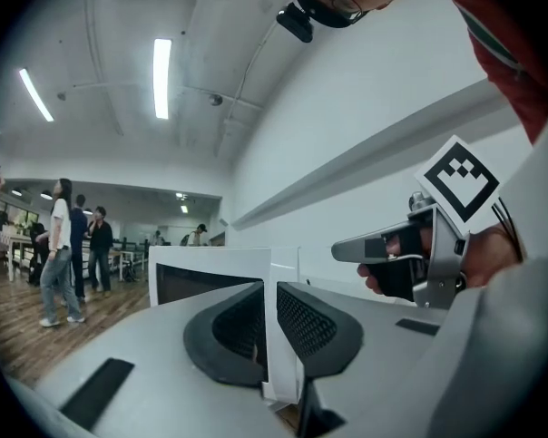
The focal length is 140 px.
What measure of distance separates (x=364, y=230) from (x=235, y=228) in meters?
2.463

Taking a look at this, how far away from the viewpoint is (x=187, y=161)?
8.082ft

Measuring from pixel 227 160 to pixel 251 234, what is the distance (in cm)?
194.3

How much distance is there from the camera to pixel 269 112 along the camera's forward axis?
4.963 feet

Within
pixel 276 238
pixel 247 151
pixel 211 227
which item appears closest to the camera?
pixel 276 238

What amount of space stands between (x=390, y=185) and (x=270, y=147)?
122.1 centimetres

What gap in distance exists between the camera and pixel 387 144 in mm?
550

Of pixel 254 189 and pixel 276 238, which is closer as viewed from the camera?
pixel 276 238

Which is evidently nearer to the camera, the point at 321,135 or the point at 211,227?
the point at 321,135

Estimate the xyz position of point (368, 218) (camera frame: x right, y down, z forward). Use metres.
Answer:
(0.523, -0.003, 0.670)

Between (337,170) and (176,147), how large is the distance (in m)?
3.175

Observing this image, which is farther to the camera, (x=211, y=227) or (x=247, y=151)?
(x=211, y=227)

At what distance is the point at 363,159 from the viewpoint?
0.692 meters

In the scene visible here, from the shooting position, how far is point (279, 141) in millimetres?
1252

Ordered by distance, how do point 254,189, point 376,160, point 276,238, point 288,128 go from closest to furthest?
point 376,160 → point 288,128 → point 276,238 → point 254,189

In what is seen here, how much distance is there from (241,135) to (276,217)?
180.6 centimetres

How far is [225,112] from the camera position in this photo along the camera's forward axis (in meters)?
1.829

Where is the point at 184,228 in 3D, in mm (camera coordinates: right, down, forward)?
(-2999, 347, 4120)

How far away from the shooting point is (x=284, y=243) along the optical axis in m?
1.348

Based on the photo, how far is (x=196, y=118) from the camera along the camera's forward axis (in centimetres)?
185.6

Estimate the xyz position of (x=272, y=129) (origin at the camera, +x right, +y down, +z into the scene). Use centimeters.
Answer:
(-1.5, -103.6, 140.4)

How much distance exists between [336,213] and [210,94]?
6.817 ft

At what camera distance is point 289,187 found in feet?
3.605
